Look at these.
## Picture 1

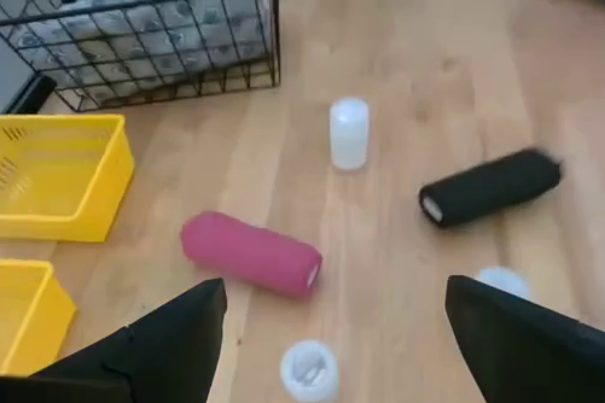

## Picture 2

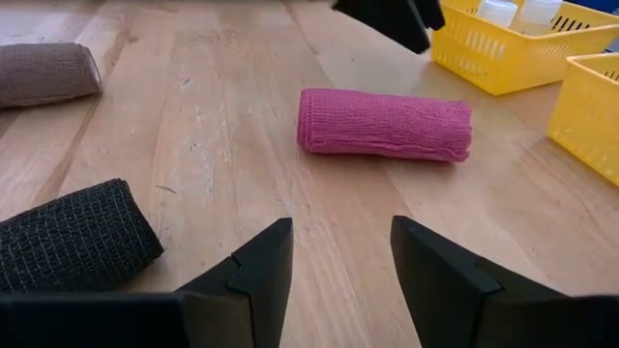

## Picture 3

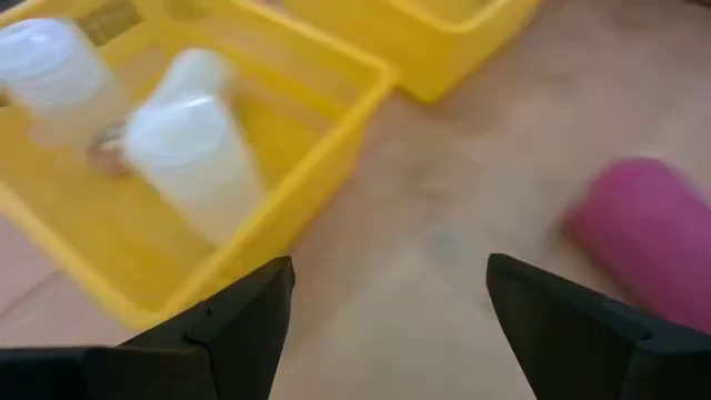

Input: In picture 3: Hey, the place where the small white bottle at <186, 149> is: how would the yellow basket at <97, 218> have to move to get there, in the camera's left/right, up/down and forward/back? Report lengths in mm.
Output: right by 58 mm, up by 24 mm and back by 38 mm
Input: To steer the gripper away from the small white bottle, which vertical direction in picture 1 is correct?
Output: down
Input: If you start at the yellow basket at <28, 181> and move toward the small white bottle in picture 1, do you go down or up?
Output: up
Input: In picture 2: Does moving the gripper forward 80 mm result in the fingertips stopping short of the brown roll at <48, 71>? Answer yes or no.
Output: yes
